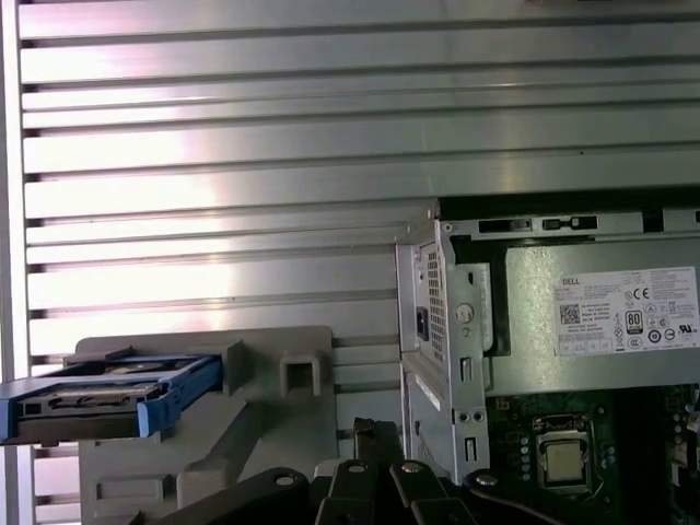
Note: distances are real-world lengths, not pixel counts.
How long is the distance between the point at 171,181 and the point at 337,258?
0.527ft

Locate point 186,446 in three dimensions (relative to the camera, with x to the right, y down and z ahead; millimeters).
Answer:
(-138, 150, 361)

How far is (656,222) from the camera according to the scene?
0.21 m

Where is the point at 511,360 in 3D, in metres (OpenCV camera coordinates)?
(0.082, 0.047, 0.220)

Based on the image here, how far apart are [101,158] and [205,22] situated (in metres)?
0.15

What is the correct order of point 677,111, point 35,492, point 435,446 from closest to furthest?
point 435,446 < point 35,492 < point 677,111

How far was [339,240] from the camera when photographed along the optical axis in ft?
1.24

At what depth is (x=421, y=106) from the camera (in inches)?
15.15

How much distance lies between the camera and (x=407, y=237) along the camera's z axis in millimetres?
323

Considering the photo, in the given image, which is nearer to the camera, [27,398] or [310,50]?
[27,398]

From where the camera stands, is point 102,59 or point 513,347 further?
point 102,59

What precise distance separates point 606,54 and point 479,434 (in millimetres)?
374

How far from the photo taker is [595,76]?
1.279ft

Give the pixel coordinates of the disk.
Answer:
(111, 397)

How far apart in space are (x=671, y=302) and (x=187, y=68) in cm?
39.9

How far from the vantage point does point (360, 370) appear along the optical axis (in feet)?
1.23

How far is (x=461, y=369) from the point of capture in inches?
8.08

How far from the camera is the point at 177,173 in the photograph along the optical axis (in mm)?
377
